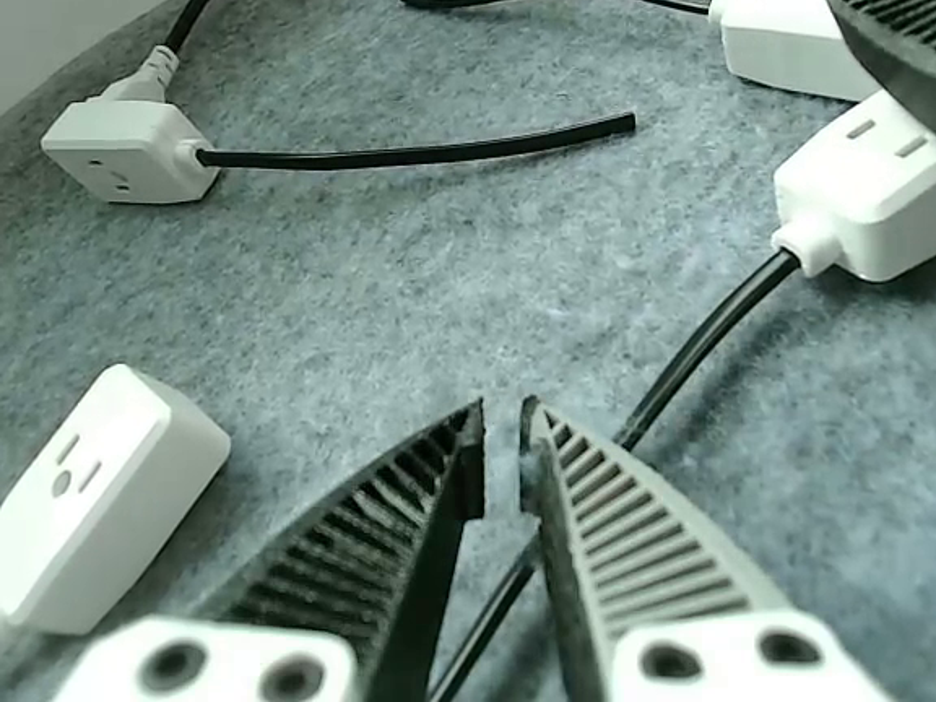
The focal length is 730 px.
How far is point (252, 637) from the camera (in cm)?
7.4
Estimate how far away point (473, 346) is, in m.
0.16
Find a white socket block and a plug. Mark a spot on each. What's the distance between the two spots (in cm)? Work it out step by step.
White socket block: pixel (782, 36), depth ≈ 16.9 cm
Plug: pixel (106, 491), depth ≈ 14.0 cm
Difference in the image plane ≈ 17.0 cm
Depth difference = 16.9 − 14.0 = 2.9 cm
Distance = √(difference in the image plane² + depth difference²) = √(17.0² + 2.9²) = 17.2 cm
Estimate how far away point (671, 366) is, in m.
0.14
